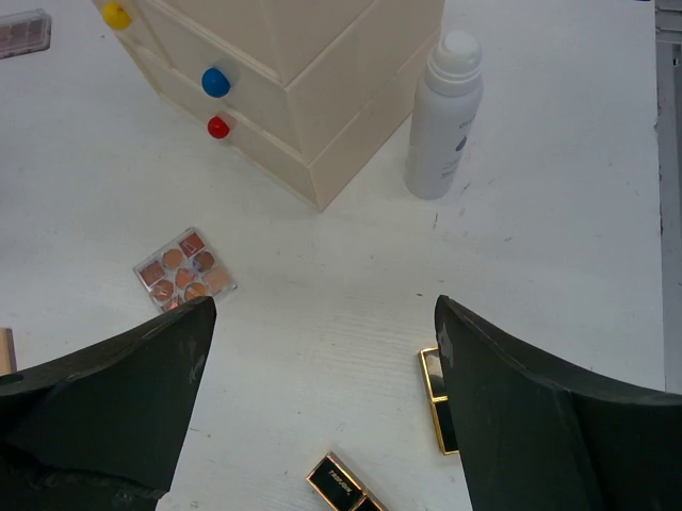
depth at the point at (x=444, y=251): 36 cm
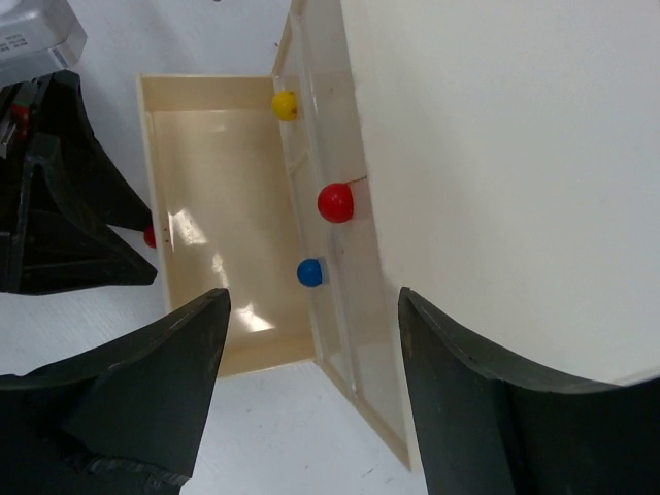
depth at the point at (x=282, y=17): 39 cm
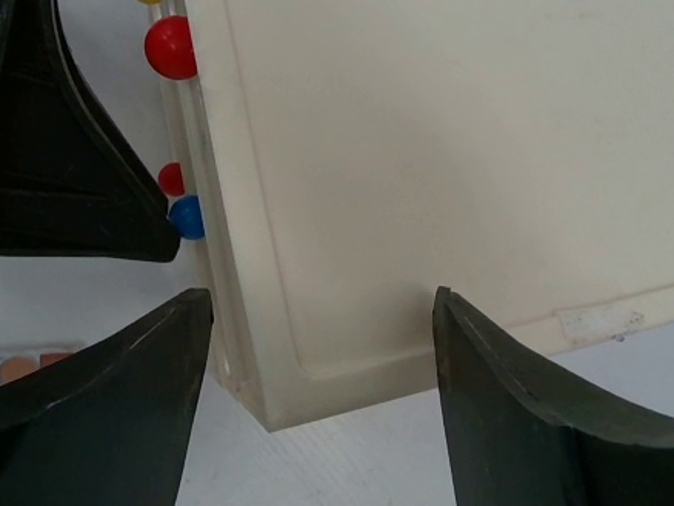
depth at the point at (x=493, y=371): 9 cm
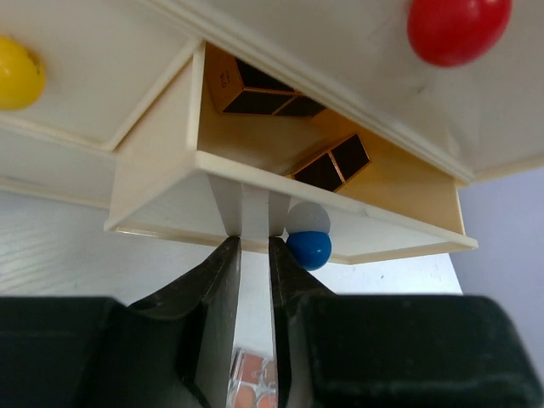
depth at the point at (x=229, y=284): 11 cm
